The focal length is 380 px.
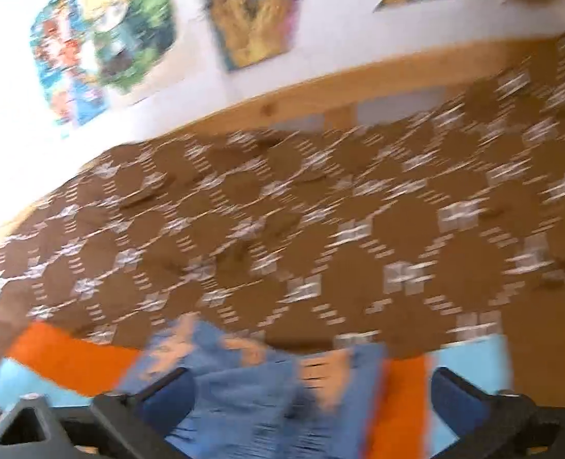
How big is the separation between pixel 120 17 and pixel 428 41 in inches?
24.27

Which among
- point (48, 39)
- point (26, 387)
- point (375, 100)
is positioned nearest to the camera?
point (26, 387)

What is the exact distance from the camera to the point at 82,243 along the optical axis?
1.565 feet

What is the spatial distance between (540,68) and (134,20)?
2.405 ft

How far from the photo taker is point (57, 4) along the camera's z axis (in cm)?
72.7

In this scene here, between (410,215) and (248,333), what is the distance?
0.565ft

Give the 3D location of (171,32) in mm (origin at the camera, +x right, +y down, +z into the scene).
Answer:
(-222, -393, 667)

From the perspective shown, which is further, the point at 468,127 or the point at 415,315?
the point at 468,127

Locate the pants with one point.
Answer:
(256,403)

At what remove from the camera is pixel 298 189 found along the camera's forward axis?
0.51m

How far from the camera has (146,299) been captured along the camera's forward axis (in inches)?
17.02

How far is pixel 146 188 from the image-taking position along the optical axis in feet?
1.81

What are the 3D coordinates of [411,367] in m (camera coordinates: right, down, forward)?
(0.084, 0.089, 0.230)

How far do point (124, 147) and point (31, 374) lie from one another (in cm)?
40.8

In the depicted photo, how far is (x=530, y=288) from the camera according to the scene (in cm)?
22.2

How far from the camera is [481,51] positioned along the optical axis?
44.2 centimetres

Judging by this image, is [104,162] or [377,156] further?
[104,162]

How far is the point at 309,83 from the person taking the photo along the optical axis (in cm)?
56.4
